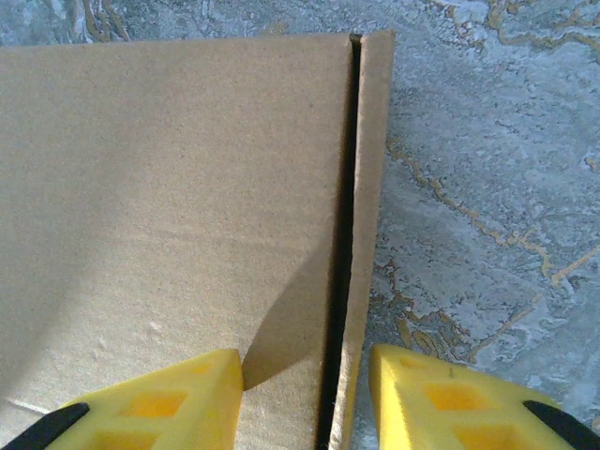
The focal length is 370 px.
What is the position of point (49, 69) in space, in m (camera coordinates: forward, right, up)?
(0.131, -0.091, 0.056)

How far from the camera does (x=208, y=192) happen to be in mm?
109

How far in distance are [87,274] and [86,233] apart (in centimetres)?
1.4

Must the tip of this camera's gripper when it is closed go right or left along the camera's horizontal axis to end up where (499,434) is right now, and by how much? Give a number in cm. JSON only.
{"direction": "right", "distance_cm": 3.1}

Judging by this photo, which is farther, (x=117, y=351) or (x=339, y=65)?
(x=117, y=351)

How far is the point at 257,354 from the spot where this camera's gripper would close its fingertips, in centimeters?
1.6

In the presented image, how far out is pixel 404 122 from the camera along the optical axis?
0.115 m

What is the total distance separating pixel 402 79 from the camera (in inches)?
4.48

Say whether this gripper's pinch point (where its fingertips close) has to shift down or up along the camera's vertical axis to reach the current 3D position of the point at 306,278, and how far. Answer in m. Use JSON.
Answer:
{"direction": "up", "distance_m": 0.021}

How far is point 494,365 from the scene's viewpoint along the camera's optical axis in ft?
0.369

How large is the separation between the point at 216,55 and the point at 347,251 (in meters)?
0.070

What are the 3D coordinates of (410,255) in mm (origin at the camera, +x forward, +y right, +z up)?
(118, 35, -10)

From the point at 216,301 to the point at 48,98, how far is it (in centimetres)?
9.8

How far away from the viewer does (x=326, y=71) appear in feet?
0.317

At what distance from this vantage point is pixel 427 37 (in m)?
0.111

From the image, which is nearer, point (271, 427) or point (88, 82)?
point (271, 427)

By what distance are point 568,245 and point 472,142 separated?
0.040 metres

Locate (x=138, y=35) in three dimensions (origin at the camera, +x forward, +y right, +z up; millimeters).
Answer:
(142, -64, 74)

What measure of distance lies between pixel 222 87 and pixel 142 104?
0.097ft

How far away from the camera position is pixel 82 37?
0.150m

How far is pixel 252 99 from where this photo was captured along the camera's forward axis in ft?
0.344

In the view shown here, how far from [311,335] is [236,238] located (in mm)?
34

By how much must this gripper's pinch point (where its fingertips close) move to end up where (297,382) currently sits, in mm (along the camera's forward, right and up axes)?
(4, -2, -6)

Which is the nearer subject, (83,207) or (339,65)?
(339,65)

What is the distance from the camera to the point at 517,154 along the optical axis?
0.106 metres
